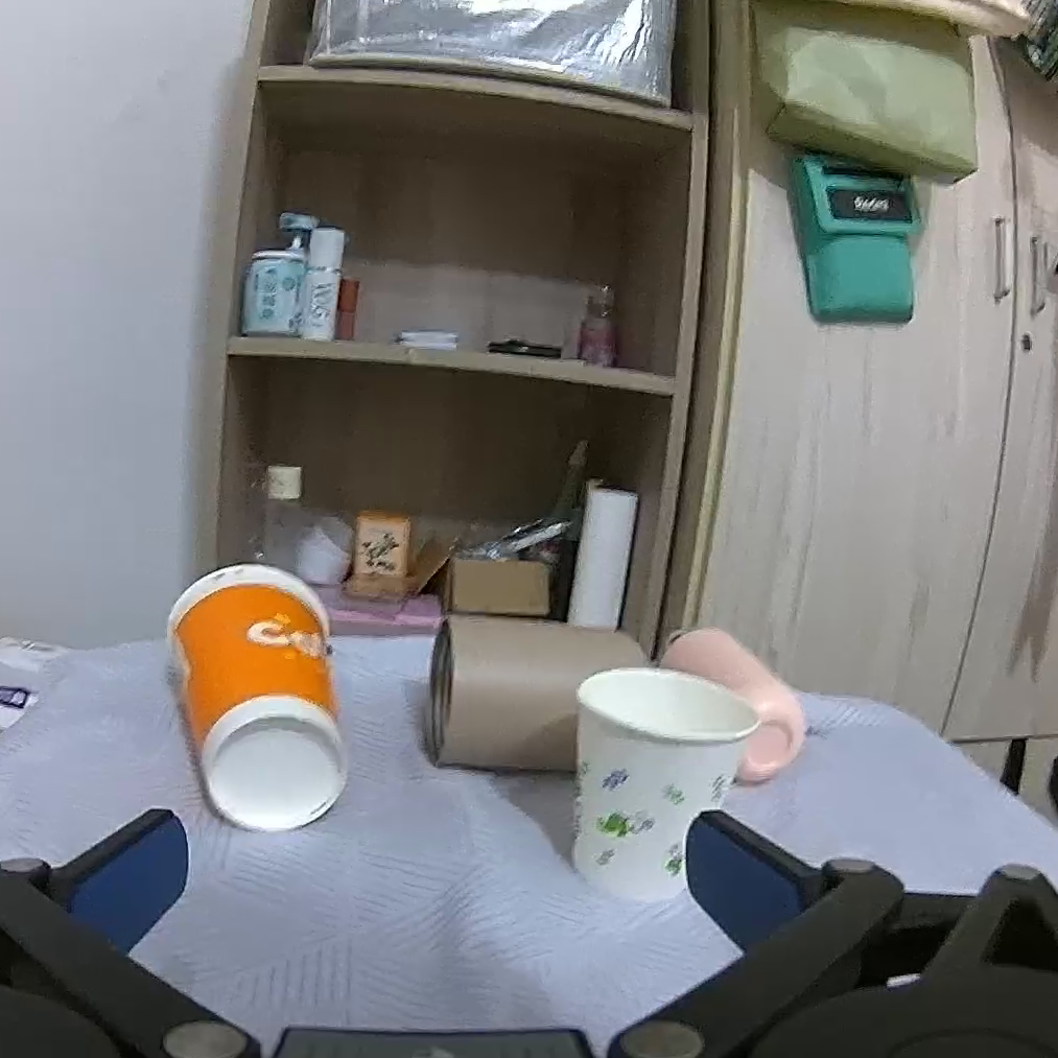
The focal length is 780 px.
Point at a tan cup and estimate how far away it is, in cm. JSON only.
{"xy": [522, 691], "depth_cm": 35.8}
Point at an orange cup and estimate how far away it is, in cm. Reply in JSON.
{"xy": [263, 712], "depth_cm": 29.9}
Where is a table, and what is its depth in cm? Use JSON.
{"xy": [420, 911], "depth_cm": 27.1}
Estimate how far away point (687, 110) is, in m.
0.66
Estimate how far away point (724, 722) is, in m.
0.30
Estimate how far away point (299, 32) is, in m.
0.66
